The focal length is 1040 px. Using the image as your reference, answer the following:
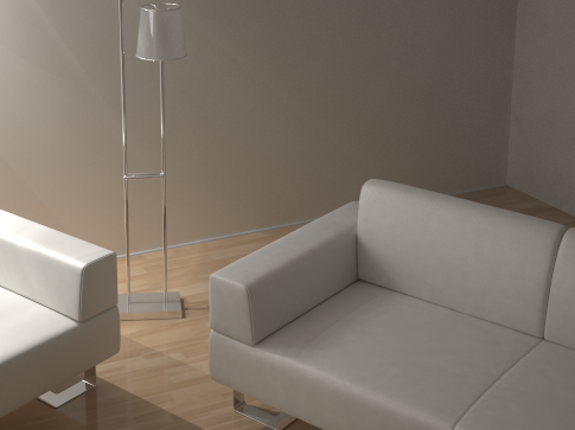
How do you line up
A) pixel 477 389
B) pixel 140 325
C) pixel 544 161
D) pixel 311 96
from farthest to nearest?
pixel 544 161, pixel 311 96, pixel 140 325, pixel 477 389

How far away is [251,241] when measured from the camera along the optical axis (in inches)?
203

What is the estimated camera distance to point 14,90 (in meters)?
4.40

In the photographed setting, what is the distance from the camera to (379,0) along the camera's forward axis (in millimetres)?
5175

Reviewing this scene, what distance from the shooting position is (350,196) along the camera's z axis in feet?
18.0

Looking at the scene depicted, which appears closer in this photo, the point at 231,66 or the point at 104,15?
the point at 104,15

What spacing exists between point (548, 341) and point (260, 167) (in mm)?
2008

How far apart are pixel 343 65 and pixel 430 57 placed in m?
0.53

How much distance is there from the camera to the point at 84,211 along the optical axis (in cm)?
477

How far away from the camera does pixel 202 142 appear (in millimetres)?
4952

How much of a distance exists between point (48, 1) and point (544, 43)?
263 cm

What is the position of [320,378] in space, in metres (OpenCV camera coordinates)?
(0.09, 0.49, 3.31)

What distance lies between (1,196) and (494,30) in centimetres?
275

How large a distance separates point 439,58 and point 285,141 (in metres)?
0.97

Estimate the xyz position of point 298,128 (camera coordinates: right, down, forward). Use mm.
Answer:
(53, -430, 5193)

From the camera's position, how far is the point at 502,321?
358 centimetres

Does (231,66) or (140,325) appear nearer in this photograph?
(140,325)

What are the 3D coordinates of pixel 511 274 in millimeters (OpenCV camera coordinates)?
(718, 181, 3528)

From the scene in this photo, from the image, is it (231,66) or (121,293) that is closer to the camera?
(121,293)

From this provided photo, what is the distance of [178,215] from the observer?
5.02 metres

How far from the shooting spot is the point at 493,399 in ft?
10.4

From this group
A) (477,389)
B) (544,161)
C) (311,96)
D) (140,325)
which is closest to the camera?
(477,389)

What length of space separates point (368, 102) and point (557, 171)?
1.08 m
